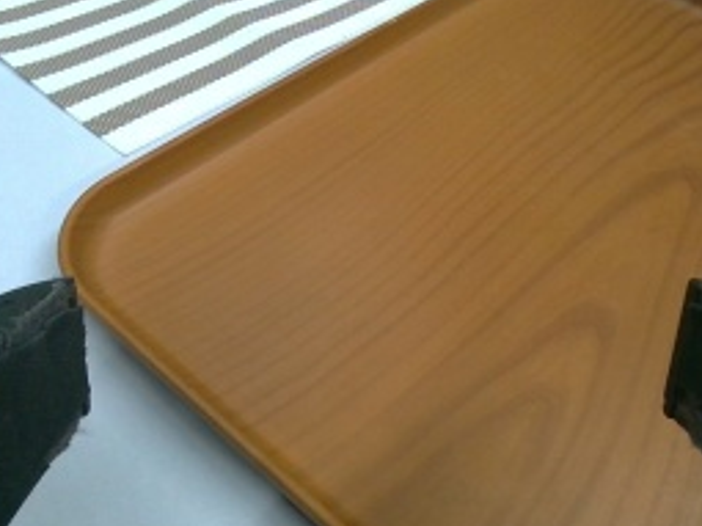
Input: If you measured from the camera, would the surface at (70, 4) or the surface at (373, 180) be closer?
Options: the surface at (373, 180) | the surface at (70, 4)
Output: the surface at (373, 180)
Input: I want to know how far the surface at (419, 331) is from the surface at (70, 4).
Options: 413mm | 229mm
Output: 229mm
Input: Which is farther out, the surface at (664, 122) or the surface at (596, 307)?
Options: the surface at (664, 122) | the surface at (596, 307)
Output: the surface at (664, 122)
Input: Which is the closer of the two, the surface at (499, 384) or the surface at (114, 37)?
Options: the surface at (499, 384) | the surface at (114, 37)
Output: the surface at (499, 384)
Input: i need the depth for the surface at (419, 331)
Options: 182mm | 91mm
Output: 182mm
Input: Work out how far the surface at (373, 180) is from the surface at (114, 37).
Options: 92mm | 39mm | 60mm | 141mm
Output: 141mm
